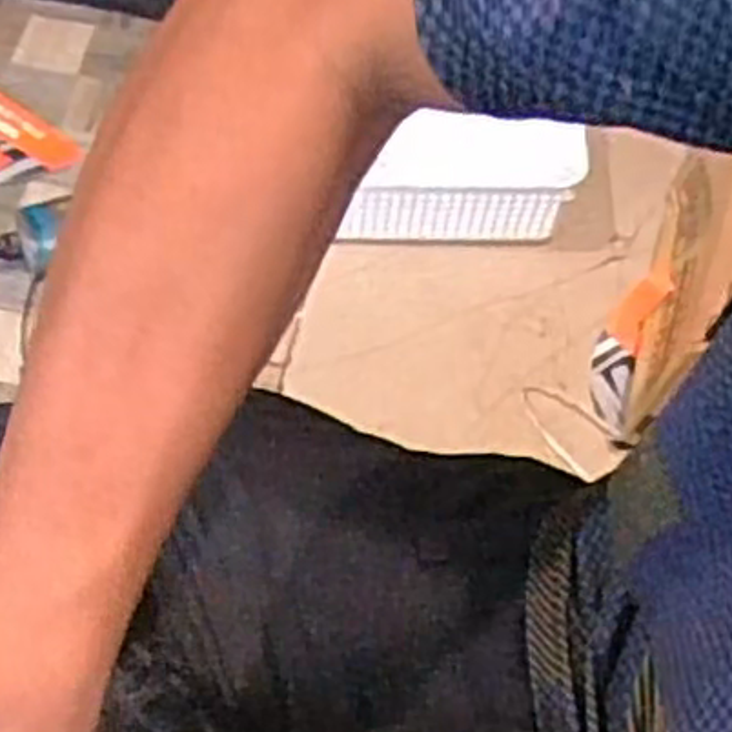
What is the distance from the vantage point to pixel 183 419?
0.337 m

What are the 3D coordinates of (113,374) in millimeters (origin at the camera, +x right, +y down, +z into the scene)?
(-72, 3, 330)

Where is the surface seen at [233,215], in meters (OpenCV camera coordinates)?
(-0.036, -0.040, 0.322)

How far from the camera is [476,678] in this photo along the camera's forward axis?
48.9 centimetres

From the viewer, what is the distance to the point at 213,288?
329 mm

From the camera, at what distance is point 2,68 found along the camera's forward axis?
3.649 feet

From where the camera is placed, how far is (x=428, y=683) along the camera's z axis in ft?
1.604

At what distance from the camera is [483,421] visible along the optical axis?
954 mm

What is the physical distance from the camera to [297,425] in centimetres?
58.9

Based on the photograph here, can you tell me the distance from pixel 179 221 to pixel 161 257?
0.011m

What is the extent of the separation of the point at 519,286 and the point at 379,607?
0.540 m

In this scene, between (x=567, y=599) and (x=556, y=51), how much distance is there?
278 mm

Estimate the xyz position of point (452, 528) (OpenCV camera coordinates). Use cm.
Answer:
(3.9, 7.6, 54.0)

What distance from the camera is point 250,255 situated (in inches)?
12.97

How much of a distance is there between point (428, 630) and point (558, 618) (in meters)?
0.055

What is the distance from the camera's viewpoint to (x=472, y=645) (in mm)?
500

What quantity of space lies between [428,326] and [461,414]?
0.080m
